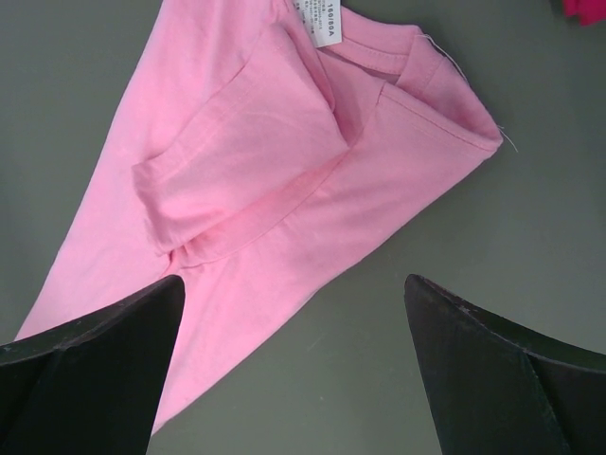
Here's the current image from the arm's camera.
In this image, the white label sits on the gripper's right.
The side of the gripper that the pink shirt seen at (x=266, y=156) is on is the left.
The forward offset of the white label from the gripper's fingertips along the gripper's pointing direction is 0.157 m.
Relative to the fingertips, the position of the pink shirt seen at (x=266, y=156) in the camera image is higher.
